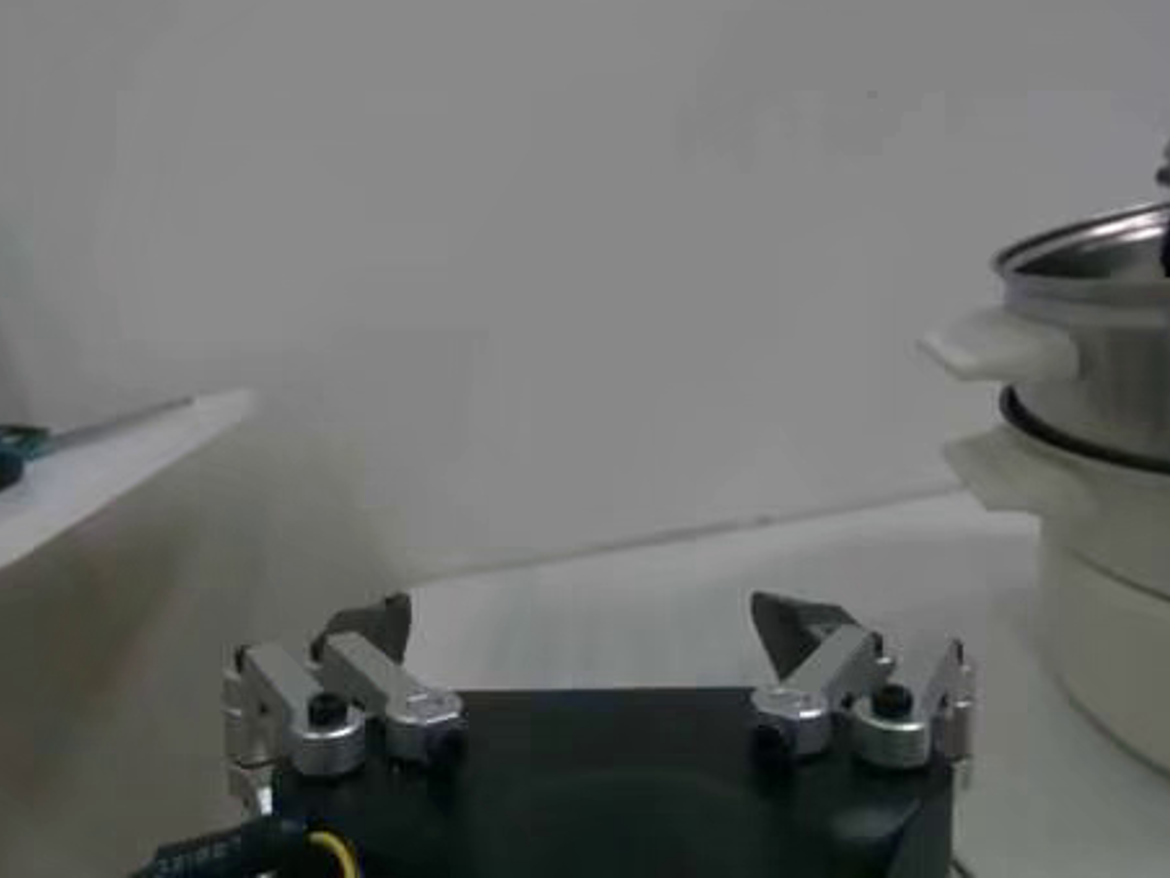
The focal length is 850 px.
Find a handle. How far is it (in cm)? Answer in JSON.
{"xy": [992, 345], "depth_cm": 36.2}
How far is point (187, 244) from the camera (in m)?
0.712
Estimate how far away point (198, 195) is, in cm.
70.1
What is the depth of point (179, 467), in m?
0.763
